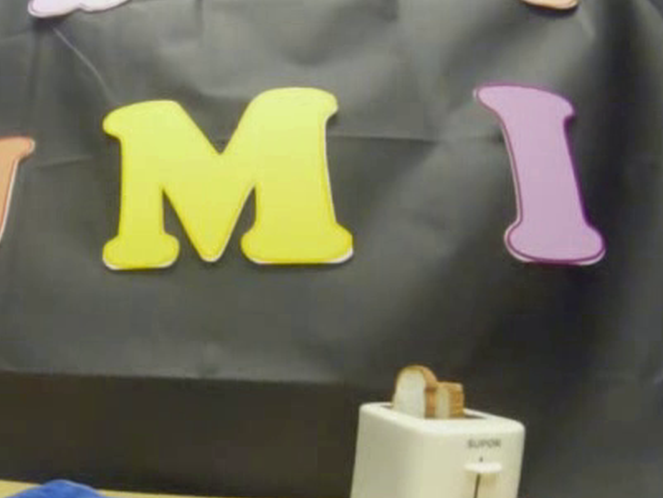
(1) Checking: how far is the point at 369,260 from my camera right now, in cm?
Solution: 75.0 cm
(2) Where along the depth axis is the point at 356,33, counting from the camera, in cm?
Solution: 91.8 cm
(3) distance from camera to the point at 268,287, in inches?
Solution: 29.2 in
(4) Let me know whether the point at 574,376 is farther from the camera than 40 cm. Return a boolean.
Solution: True
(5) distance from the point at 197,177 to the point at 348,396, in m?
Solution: 0.431 m
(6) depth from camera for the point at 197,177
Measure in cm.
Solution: 80.9 cm
